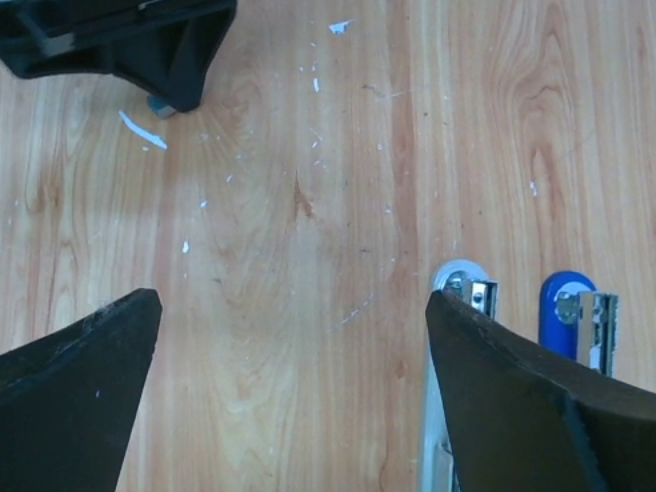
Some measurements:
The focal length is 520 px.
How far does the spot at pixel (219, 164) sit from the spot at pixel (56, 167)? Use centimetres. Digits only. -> 8.9
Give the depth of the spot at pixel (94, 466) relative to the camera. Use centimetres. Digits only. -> 10.8
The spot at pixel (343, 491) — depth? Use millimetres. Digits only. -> 287
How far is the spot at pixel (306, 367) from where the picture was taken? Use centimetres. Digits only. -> 29.2
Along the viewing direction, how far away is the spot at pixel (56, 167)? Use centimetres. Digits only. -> 28.0
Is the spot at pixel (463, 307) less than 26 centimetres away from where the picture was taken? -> yes
